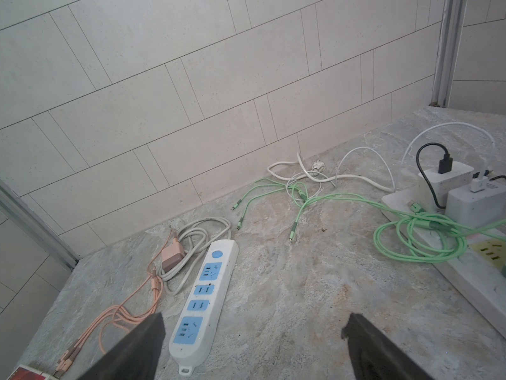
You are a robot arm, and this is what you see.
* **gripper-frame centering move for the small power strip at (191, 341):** Left: 8 cm, down: 19 cm.
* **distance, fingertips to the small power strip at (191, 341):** 23 cm.
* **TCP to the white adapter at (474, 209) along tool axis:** 16 cm.
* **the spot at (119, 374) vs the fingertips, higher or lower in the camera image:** Lower.
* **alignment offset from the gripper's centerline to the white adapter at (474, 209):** Right: 26 cm, down: 4 cm.
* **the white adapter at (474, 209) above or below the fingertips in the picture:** Above.
